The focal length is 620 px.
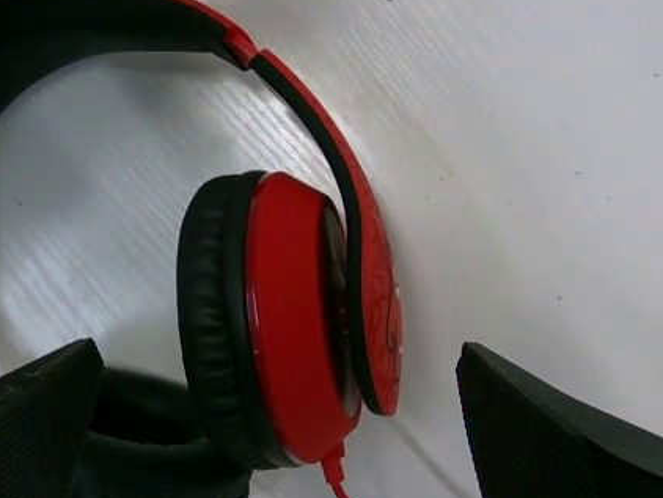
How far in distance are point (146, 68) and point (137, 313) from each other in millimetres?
93

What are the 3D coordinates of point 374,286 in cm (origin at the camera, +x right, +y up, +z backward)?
(1.2, -1.1, -17.2)

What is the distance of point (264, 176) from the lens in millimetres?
166

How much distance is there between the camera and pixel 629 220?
0.740 feet

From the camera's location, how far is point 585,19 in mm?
223

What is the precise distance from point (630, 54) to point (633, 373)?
0.114 metres

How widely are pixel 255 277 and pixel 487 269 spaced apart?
11.1 centimetres

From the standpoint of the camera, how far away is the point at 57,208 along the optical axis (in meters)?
0.234

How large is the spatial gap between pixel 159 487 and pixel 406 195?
0.130m

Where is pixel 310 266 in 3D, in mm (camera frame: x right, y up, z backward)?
(-5, -4, -156)

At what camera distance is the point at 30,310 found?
23.7 cm

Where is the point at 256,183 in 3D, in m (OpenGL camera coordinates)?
(-0.020, 0.017, -0.164)

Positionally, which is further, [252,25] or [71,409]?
[252,25]

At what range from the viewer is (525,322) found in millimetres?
228

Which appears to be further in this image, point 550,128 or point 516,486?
point 550,128

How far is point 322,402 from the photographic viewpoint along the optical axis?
0.515ft

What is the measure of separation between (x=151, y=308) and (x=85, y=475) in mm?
86

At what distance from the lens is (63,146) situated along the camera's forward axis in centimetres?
23.3

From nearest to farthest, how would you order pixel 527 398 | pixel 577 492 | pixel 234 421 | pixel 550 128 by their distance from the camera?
pixel 577 492 < pixel 527 398 < pixel 234 421 < pixel 550 128

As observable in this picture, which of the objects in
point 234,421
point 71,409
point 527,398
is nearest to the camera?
point 527,398

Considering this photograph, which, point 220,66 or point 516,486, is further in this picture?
point 220,66

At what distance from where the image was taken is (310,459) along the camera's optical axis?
166mm

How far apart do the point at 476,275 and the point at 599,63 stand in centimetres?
8.6
